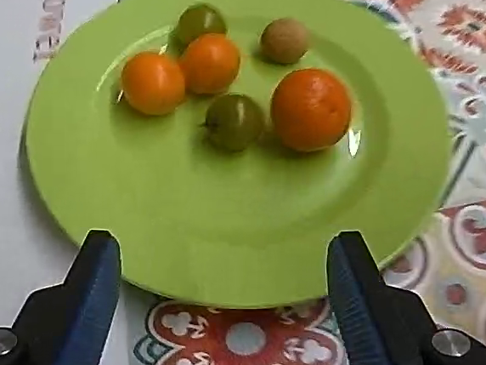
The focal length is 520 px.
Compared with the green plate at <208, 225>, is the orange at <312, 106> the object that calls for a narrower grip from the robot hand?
yes
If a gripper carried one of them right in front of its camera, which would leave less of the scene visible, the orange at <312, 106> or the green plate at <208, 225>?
the green plate
